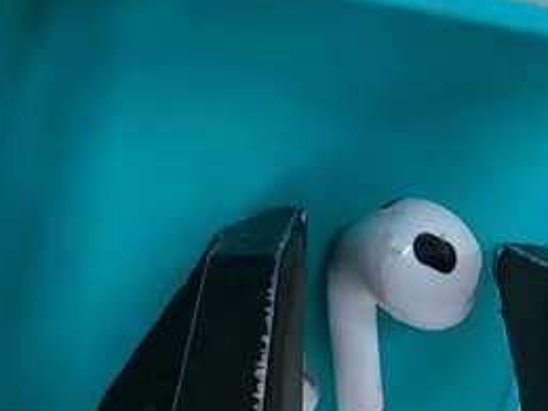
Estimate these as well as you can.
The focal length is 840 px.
Input: I'd like to know how much farther the spot at pixel (509, 384) is than the spot at pixel (243, 359) from where the camera is. In millimetres, please. Return JSON.
Output: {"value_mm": 40}
Input: Along the viewing direction, how far away is the spot at pixel (433, 270)? In millimetres, please. Return JSON.
Output: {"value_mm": 88}
Input: camera to the spot at pixel (239, 253) distance pls
In millimetres, please. Return JSON.
Output: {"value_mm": 82}
Input: Depth of the spot at pixel (178, 91) from the viewer? In millimetres, please. Return JSON.
Output: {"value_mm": 97}
Input: Could you estimate how far the spot at pixel (235, 306) is from the camera? In millimetres, please. Return JSON.
Output: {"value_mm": 73}
Input: Guess how far the spot at pixel (60, 36) is from the lens. In millimetres, please. Return JSON.
Output: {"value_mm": 93}
